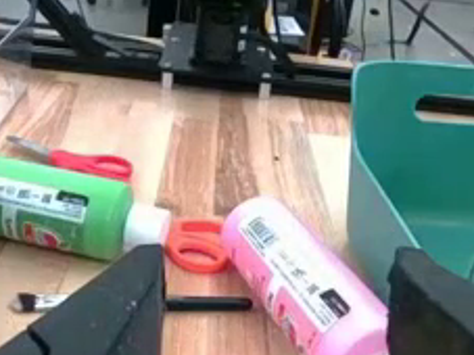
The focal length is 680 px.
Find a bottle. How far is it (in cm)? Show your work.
Pixel: (316, 299)
Edges: (286, 331), (355, 278)
Size in pixels = √((355 − 286)² + (331 − 278)²) = 87 px
Actual size ≈ 4.5 cm
Depth = focal length × actual size / size in pixels = 680 × 4.5 / 87 = 35.2 cm
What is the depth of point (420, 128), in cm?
49.6
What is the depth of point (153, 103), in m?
0.691
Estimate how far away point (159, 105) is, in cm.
68.7
